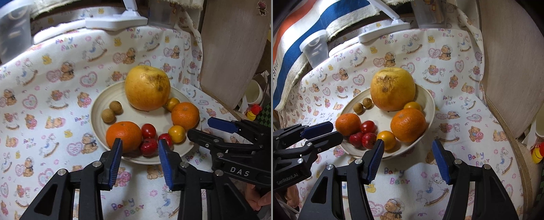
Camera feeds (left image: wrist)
Prompt: depth of the plate located at (98, 105)
In centimeters, please.
Response: 21.4

Prompt: What is the direct line distance between the surface at (71, 149) and the plate located at (98, 105), in centimeters?
Response: 9.3

Prompt: The cloth located at (42, 101) or the surface at (84, 102): which one is farther away from the camera?
Response: surface at (84, 102)

Prompt: Can you tell how far the surface at (122, 91) is from the camera, in centimeters?
Response: 25.6

Prompt: Order the surface at (60, 95) and the surface at (71, 149) by distance to the camera: which is closest?
Response: surface at (71, 149)

Prompt: Report the depth value at the surface at (84, 151). In centimeters, please.
Response: 16.8

Prompt: The surface at (163, 74) vs the surface at (187, 73), which is nearer the lens?
Response: surface at (163, 74)

